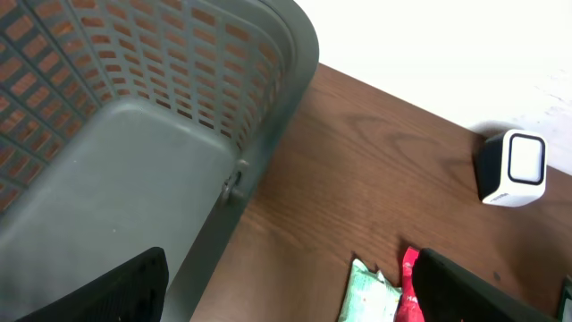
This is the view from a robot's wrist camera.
wrist-cam gripper alignment to the grey basket located at 183,74 = 0.131 m to the left / 0.010 m up
TCP to the grey basket located at 183,74 along tool axis = 0.304 m
